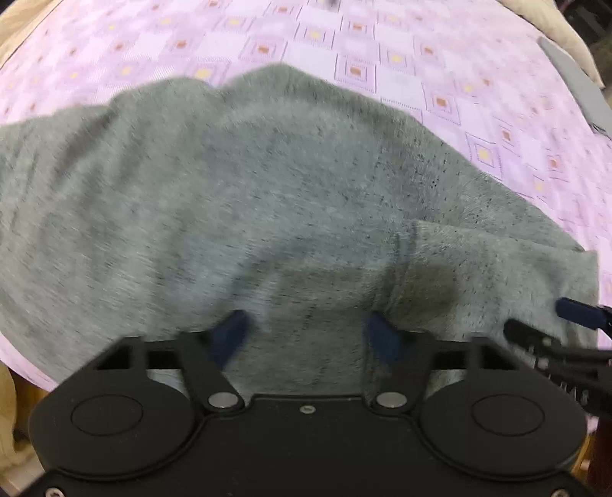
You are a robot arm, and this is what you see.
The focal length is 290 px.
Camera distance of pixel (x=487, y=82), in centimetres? Estimated at 25.2 cm.
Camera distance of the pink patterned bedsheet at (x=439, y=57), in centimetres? Estimated at 24.3 cm.
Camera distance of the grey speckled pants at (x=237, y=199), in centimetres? Estimated at 15.4 cm.
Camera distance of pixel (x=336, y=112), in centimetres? Estimated at 17.2 cm.
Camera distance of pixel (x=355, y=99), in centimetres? Estimated at 17.5 cm.
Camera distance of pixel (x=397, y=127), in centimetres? Estimated at 17.5 cm.
